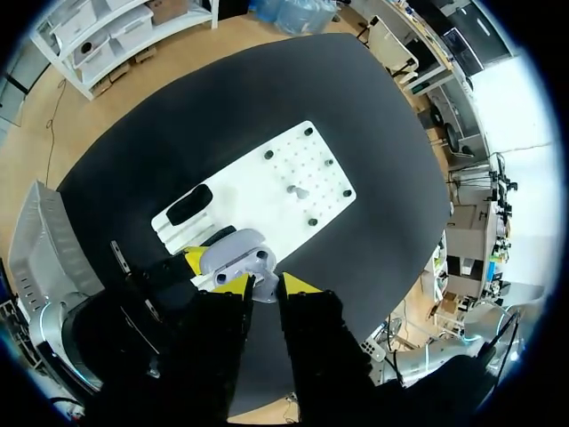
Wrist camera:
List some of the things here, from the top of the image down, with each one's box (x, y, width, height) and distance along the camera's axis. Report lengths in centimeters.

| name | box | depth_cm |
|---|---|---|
| white perforated board | [152, 121, 205, 141] | 27.2 |
| black oval object | [166, 184, 46, 41] | 21.8 |

